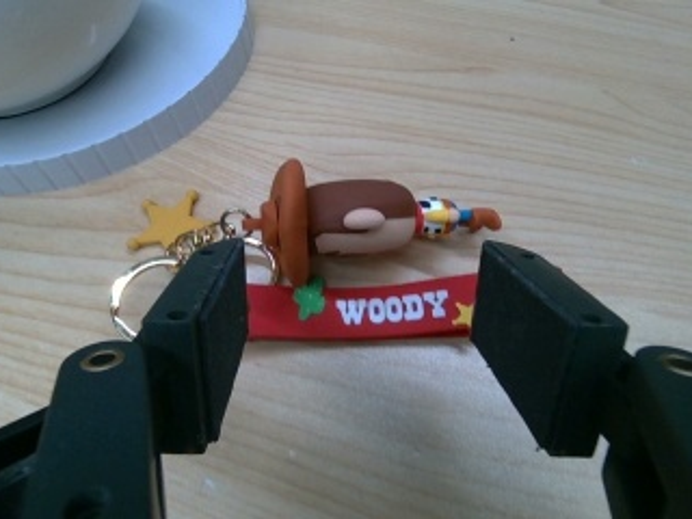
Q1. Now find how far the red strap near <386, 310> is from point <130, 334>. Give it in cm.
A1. 7.8 centimetres

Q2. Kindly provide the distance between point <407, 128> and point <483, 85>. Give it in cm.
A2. 4.0 centimetres

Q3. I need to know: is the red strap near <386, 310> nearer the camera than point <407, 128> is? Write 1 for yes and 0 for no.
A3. 1

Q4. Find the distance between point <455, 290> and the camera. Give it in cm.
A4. 13.8 centimetres

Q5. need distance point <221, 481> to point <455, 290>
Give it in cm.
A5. 8.3 centimetres

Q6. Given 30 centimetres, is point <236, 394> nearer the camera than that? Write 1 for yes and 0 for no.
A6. 1

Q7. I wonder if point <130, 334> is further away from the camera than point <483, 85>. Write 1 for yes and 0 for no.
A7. 0

